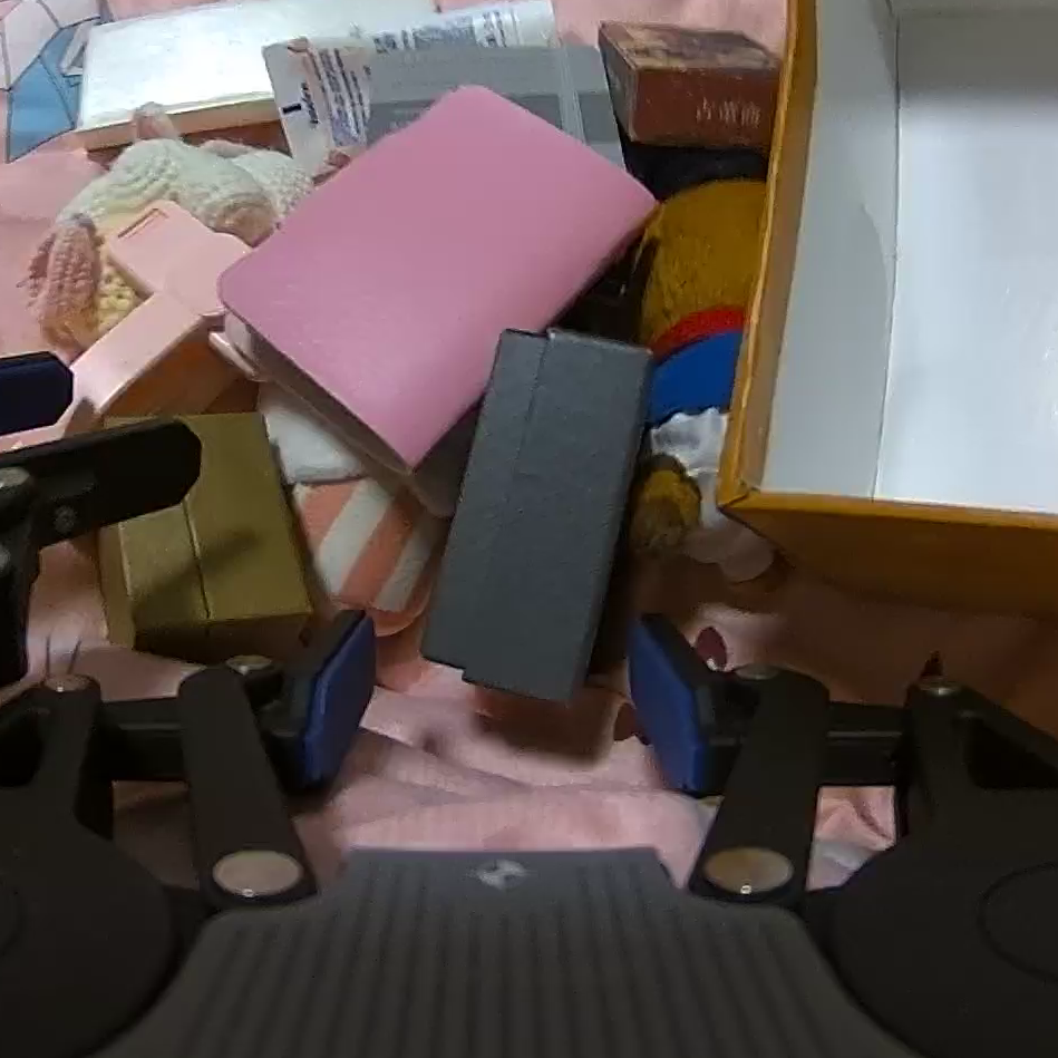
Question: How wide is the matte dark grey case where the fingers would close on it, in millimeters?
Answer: ~33 mm

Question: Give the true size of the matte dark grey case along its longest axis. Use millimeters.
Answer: ~74 mm

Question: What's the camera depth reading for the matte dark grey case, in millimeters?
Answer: ~166 mm

